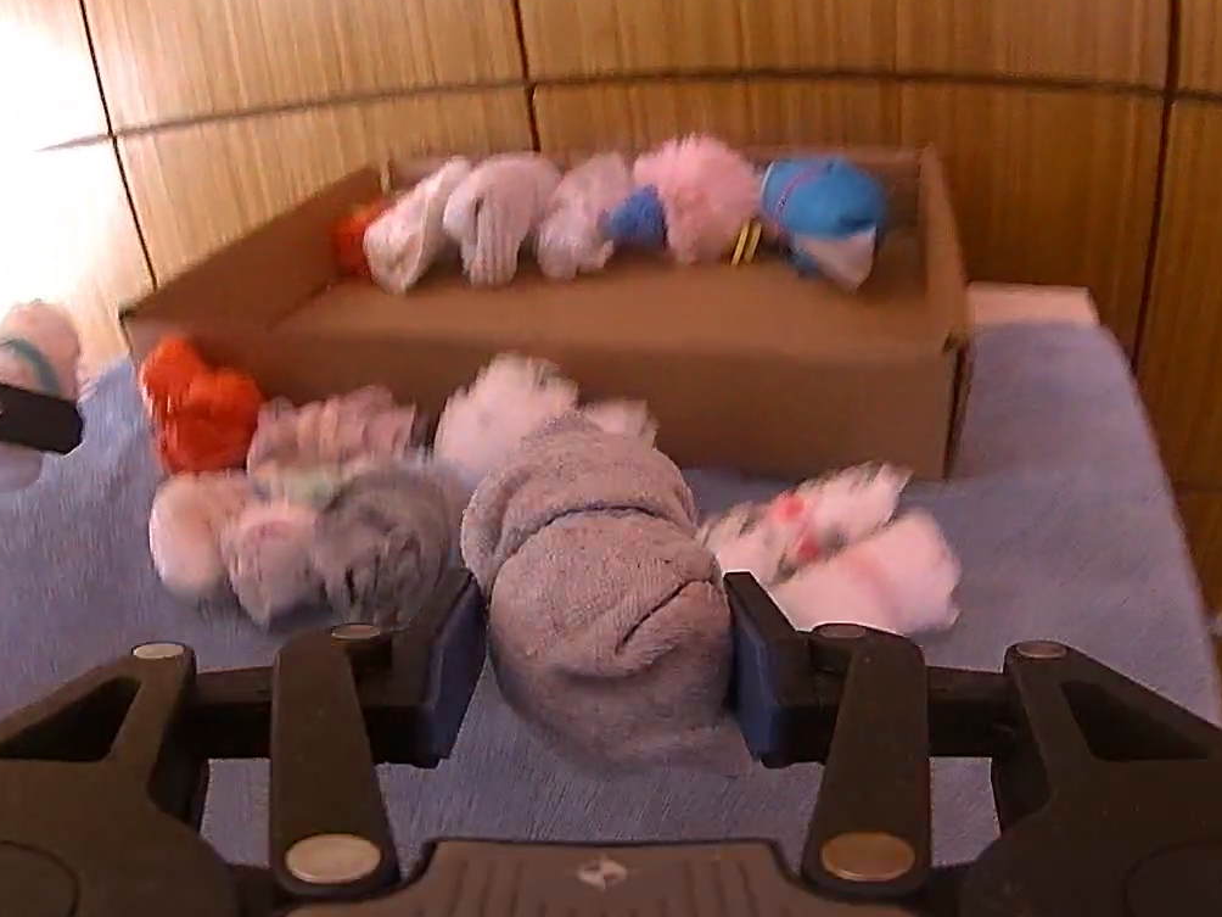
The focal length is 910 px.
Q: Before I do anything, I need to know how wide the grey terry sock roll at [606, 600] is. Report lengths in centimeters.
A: 3.2 centimeters.
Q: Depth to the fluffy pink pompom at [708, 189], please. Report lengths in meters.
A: 0.400 meters.
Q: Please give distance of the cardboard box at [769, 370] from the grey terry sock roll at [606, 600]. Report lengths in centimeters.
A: 14.6 centimeters.
